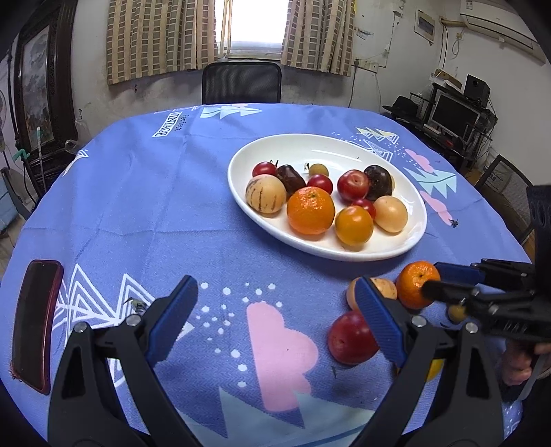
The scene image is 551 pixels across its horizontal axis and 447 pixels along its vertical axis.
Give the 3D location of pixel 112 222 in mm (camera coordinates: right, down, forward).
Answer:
(-189, 5, 192)

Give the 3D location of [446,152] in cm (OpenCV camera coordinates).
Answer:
(105.5, -40.8, 93.9)

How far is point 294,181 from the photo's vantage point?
0.227 metres

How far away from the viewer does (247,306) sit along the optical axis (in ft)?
0.513

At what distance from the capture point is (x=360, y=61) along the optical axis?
3.653ft

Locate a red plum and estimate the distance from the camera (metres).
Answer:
(353, 342), 0.112 metres

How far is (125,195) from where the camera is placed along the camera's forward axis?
22.8 cm

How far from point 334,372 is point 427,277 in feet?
0.365

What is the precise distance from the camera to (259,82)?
966mm

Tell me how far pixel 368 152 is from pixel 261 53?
3.814 ft

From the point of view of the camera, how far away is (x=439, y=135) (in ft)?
3.313

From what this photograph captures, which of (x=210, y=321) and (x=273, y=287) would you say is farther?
(x=273, y=287)

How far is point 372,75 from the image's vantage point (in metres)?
1.191

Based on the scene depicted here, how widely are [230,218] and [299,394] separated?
0.178m

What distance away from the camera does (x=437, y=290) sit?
4.73 inches

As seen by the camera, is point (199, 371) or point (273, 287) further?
point (273, 287)

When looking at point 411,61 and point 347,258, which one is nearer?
point 347,258

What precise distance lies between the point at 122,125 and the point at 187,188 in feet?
1.369
